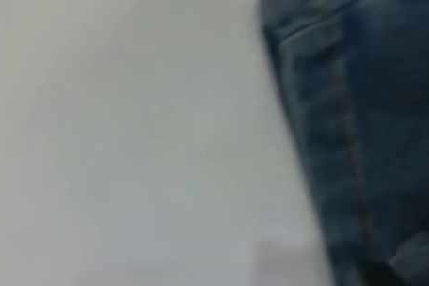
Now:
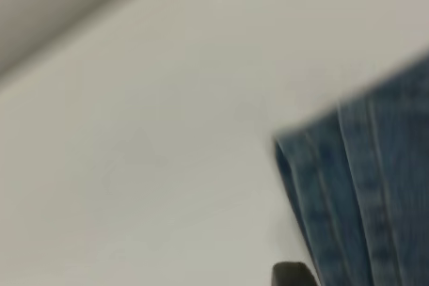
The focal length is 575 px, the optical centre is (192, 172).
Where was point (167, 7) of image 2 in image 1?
out of view
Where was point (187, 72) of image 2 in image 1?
out of view
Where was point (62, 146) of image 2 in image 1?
out of view
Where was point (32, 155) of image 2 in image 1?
out of view
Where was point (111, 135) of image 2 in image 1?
out of view
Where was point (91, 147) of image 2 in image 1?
out of view
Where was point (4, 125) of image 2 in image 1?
out of view
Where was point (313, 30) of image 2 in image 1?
out of view
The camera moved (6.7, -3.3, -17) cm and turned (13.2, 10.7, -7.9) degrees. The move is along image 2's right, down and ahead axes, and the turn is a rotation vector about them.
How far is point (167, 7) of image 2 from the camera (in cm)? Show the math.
Match in image 1: out of view, so can't triangulate
Estimated depth ≈ 36.1 cm
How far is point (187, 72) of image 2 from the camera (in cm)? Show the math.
Match in image 1: out of view, so can't triangulate
Estimated depth ≈ 35.1 cm
